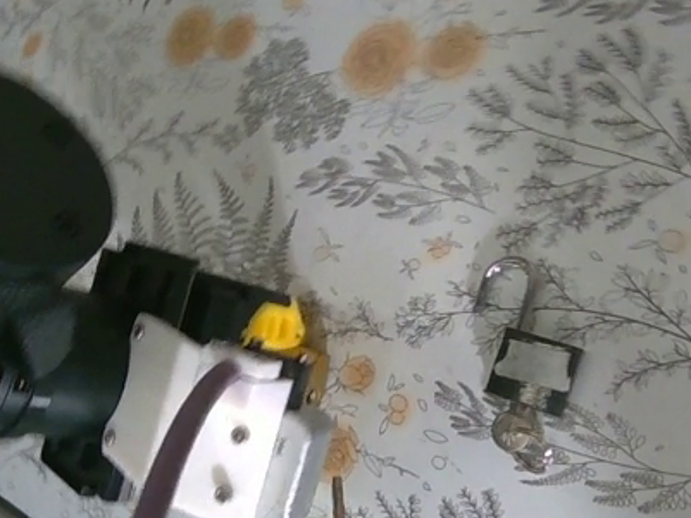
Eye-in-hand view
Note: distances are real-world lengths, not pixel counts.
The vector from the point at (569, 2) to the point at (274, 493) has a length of 24.5 centimetres.
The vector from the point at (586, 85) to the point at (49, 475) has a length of 37.5 centimetres.
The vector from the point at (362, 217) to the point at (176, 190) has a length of 13.4 centimetres.
